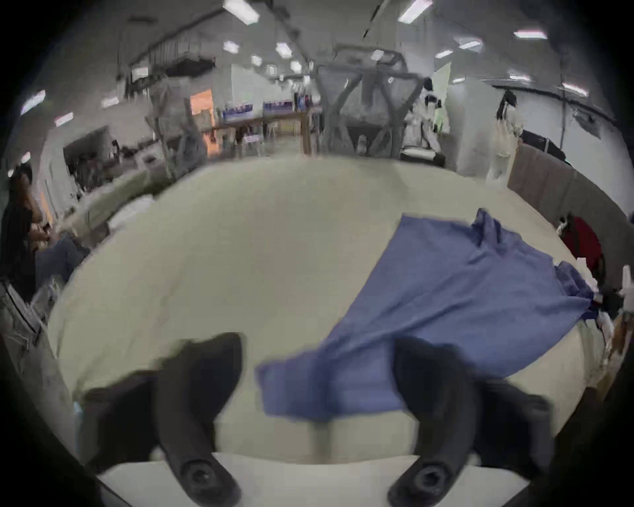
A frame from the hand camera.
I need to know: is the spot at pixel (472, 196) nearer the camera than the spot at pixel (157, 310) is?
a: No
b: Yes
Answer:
a: No
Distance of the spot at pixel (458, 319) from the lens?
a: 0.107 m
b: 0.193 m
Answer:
b: 0.193 m
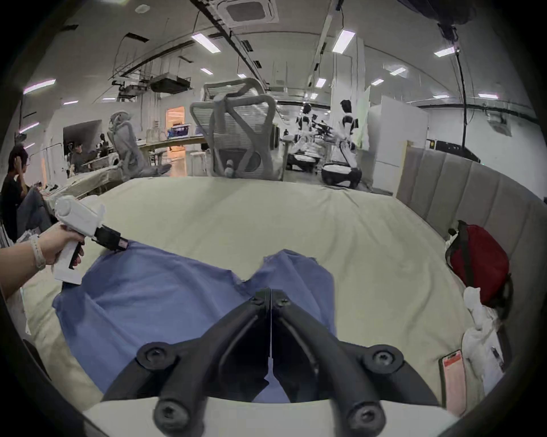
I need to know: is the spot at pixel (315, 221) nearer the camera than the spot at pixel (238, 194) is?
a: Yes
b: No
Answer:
a: Yes
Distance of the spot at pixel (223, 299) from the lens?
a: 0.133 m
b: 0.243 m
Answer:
b: 0.243 m
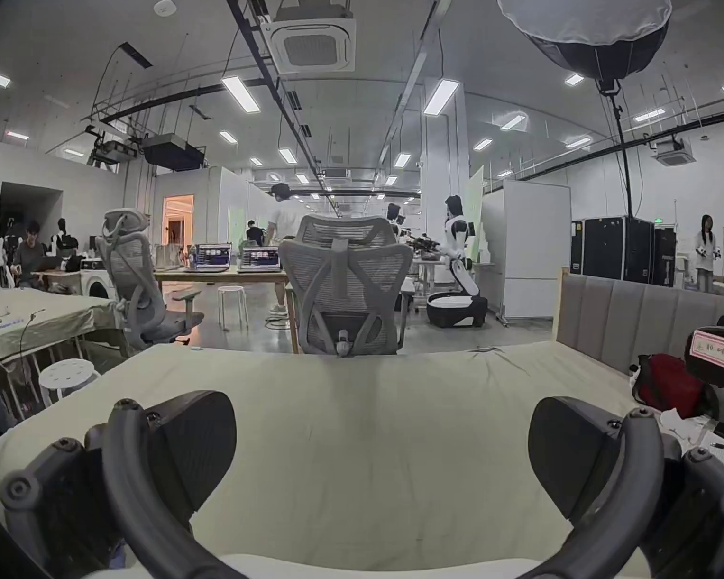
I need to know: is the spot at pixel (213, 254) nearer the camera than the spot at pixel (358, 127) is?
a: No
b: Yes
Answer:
b: Yes
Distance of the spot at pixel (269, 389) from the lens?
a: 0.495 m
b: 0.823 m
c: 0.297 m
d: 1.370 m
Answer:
b: 0.823 m
